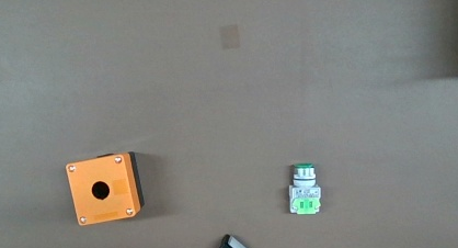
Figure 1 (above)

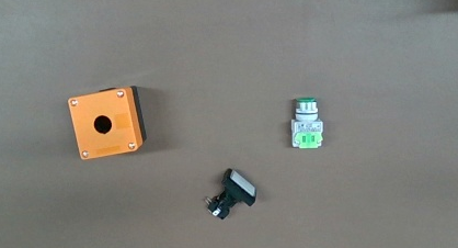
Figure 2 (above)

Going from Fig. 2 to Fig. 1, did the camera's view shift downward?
No
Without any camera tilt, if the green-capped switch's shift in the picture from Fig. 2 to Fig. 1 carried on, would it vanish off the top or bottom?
Bottom
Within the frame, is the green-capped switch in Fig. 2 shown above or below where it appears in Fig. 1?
Above
